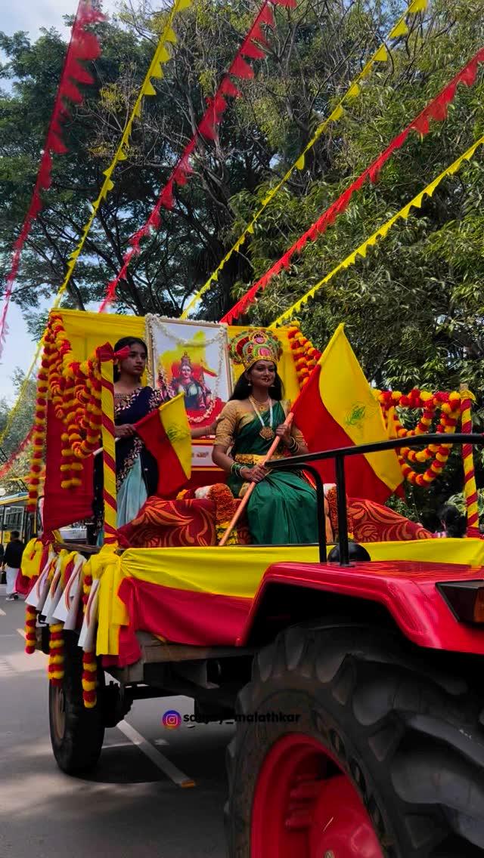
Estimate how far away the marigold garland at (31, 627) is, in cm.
502.3
